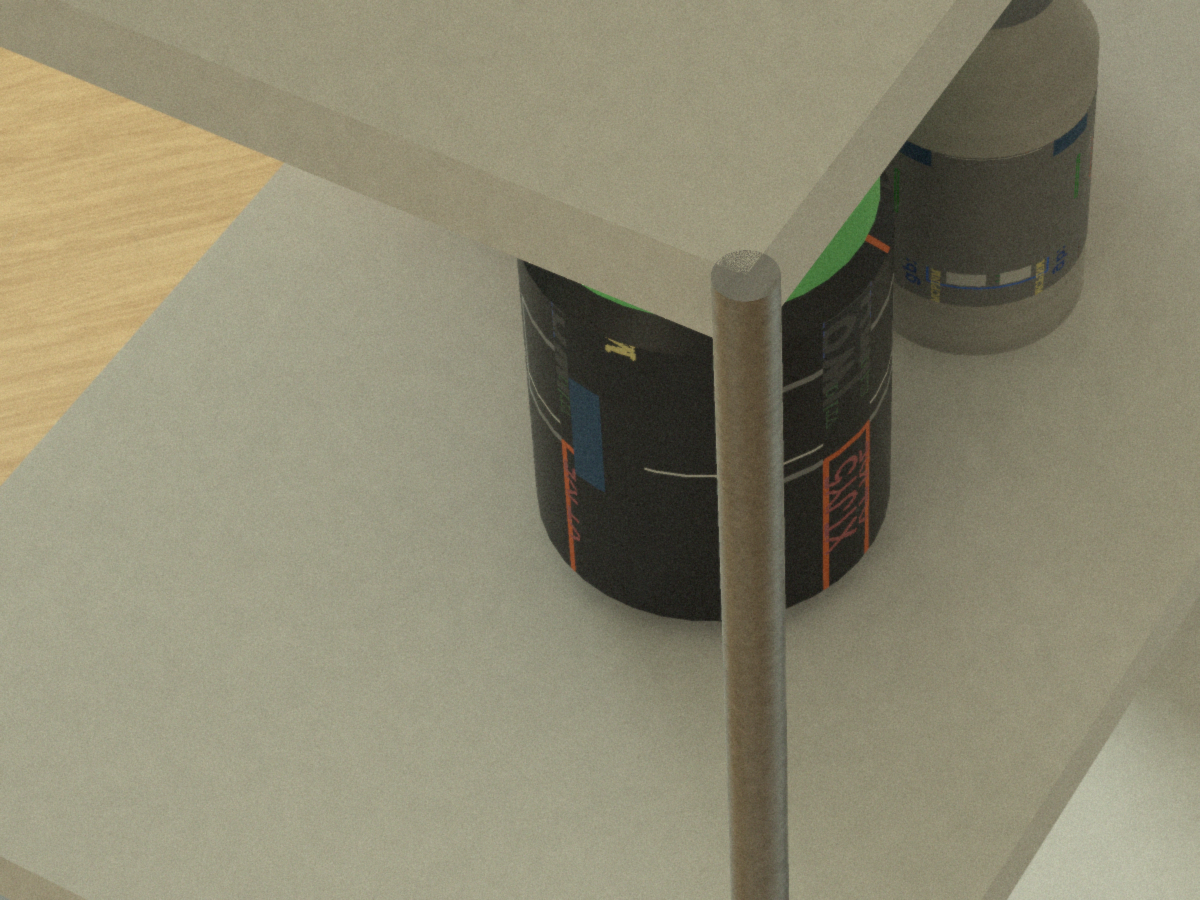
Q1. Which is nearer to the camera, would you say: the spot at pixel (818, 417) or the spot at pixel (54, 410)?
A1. the spot at pixel (818, 417)

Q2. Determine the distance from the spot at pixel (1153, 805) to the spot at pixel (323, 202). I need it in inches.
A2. about 12.3 inches

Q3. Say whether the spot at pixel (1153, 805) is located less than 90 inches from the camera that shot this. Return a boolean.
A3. true

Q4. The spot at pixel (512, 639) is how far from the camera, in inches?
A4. about 31.8 inches

